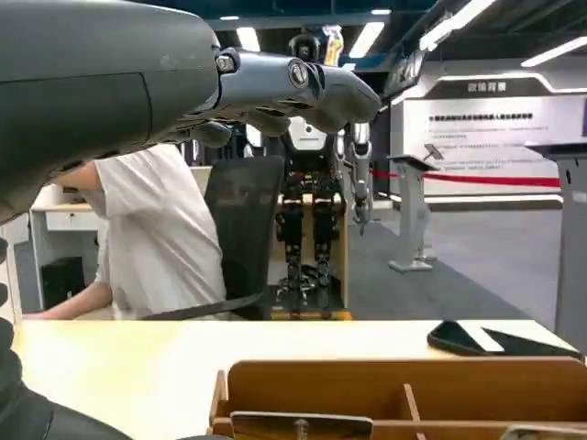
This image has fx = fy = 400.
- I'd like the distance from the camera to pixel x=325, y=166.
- 215.4 cm
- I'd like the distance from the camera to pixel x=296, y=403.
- 20.4 cm
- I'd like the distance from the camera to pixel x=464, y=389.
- 20.3 cm
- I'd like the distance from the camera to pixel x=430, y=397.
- 20.4 cm
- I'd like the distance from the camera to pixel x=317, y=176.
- 216.2 cm
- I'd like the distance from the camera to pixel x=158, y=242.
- 83.1 cm
